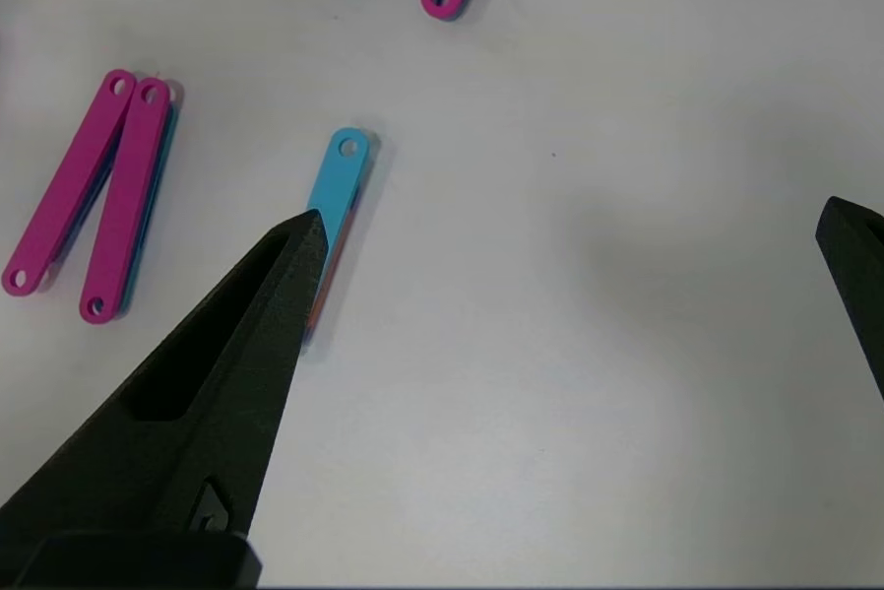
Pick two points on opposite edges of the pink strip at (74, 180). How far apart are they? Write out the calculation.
Real size ≈ 12.9 cm
Edge pixels: (14, 295), (130, 73)
Apparent size = √((130 - 14)² + (295 - 73)²) = 250 px
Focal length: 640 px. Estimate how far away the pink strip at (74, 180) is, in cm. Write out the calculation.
Depth = focal length · real size / apparent size = 640 · 12.9 / 250 = 33.0 cm
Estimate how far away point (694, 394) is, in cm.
28.1
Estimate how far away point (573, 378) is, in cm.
29.0
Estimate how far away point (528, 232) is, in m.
0.303
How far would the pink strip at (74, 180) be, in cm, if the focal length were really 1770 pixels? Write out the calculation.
Depth = focal length · real size / apparent size = 1770 · 12.9 / 250 = 91.3 cm
